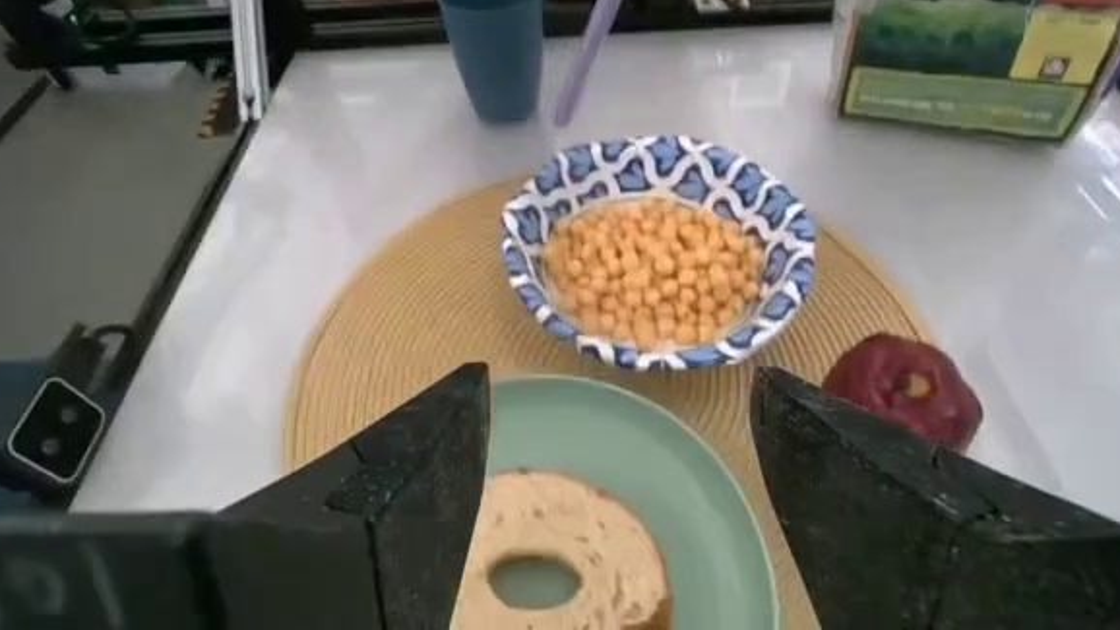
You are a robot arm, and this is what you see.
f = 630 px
how wide the bowl @ (681, 167) is? No need to be exact.

Somewhere near 17 centimetres.

